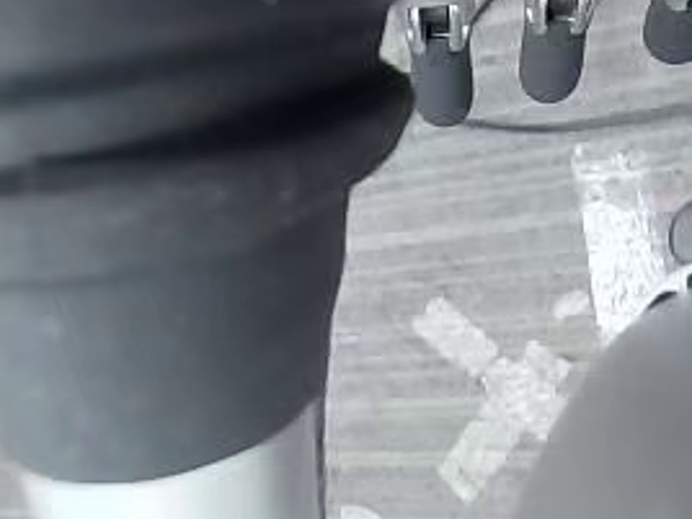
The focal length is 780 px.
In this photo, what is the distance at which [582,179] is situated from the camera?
612 millimetres

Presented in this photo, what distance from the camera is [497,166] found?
63.6 centimetres

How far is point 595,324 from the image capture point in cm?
61.9

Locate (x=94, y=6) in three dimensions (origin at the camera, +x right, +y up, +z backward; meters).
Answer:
(-0.014, 0.014, -0.044)

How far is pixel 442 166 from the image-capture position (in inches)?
25.79

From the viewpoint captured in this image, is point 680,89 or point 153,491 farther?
point 680,89

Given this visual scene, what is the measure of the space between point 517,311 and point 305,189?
1.993 ft

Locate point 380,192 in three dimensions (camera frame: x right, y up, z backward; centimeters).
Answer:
(3.1, 5.9, -67.8)

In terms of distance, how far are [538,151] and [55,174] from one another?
23.84 inches

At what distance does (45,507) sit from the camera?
2.44 inches

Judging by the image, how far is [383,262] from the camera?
68.5 centimetres

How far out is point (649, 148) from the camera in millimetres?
590

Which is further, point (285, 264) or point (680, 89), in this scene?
point (680, 89)

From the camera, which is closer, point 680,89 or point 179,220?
point 179,220

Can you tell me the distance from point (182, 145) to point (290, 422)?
0.026m

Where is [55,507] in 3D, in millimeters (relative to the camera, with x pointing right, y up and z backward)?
(-22, -19, -62)

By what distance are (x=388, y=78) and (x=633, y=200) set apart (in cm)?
58.4

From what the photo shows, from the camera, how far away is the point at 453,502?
0.684 meters

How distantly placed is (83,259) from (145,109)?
10 millimetres

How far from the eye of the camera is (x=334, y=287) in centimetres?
6.4

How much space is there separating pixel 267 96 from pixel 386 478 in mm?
688
